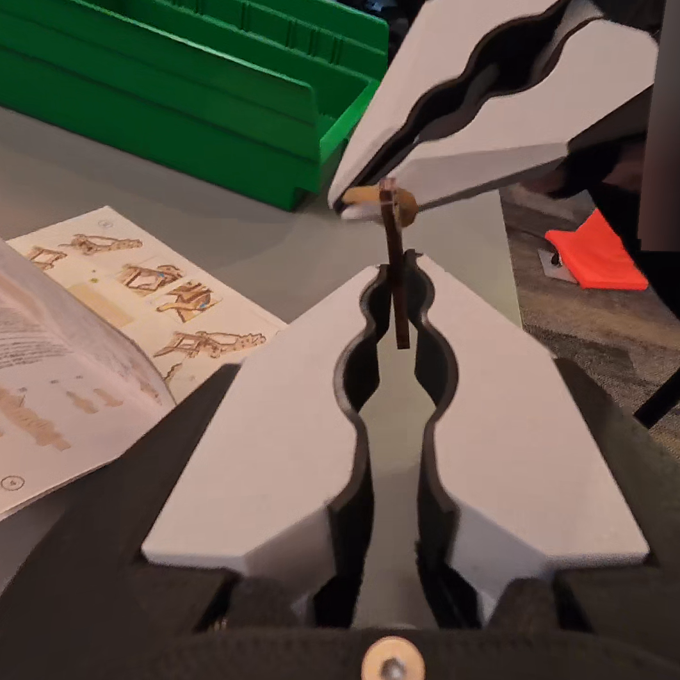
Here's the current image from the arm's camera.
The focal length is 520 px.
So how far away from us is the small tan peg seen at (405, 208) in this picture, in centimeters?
~13.7 centimeters
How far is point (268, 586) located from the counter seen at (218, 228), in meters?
~0.332 meters
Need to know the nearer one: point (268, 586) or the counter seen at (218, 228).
point (268, 586)
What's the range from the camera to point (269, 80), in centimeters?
~32.2 centimeters
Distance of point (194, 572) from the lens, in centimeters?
~6.6 centimeters
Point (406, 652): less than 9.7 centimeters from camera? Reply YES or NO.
YES
